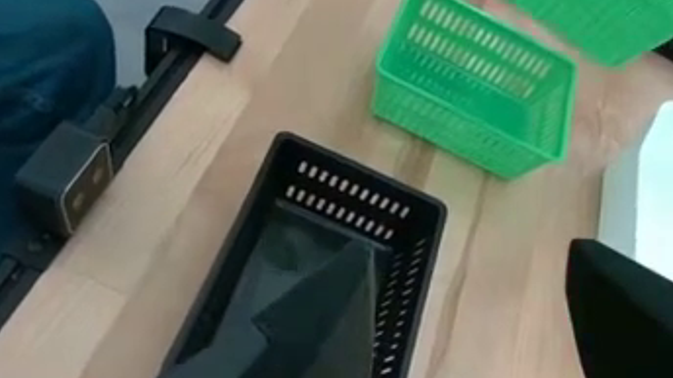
**Question:** The black slotted plastic basket seen at x=343, y=200 is to the right of the end effector, true? Answer in JSON.
**Answer:** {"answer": false}

**Question:** Suppose you drive the end effector forward by 20 inches. Would you still come up short of the black slotted plastic basket seen at x=343, y=200? Answer in JSON.
**Answer:** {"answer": false}

**Question:** Is the green basket seen at x=474, y=85 located on the left relative to the gripper in this image? Answer in JSON.
**Answer:** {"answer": false}

